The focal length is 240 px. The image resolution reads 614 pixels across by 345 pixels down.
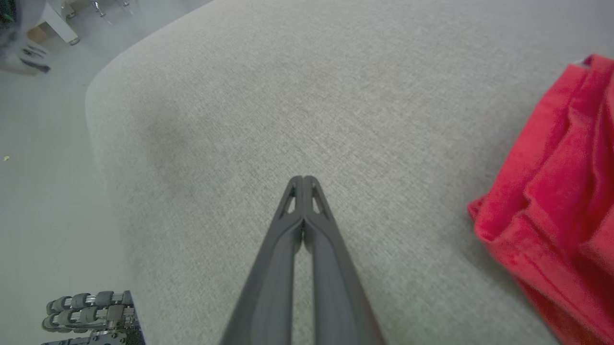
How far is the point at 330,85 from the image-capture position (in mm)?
202

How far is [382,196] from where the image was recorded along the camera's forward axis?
142mm

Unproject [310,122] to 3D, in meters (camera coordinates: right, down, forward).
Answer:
(0.005, -0.037, 0.184)

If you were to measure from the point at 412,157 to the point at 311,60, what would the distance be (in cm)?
14.0

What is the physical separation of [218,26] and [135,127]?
0.184 meters

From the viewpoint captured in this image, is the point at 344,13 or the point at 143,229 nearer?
the point at 143,229

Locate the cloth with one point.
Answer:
(550, 204)

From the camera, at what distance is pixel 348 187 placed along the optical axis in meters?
0.150

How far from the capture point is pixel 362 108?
181 millimetres

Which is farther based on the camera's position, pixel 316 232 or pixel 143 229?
pixel 143 229

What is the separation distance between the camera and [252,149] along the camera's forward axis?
185mm

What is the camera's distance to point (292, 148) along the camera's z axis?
0.176 m

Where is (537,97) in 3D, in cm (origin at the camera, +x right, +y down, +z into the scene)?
(16.6, -5.1, 15.9)

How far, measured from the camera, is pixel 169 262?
0.525 feet

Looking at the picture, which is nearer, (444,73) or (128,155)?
(444,73)

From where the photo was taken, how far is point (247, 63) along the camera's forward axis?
0.249 metres

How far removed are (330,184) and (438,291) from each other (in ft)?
0.267

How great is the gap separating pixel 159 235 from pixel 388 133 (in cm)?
18.2
